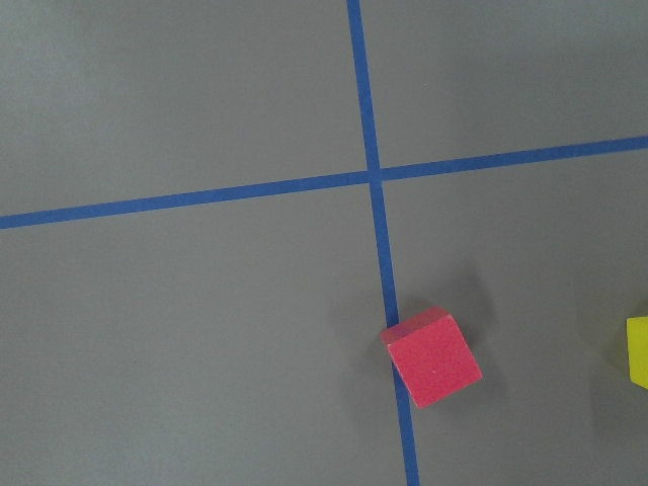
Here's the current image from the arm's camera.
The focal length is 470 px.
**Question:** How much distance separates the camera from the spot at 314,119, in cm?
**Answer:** approximately 37.4 cm

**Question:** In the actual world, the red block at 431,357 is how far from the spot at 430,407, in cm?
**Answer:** approximately 6.8 cm

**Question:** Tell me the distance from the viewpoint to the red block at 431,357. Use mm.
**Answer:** approximately 333 mm

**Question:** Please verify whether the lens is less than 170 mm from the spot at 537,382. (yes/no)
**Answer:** no

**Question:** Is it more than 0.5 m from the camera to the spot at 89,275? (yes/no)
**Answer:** no

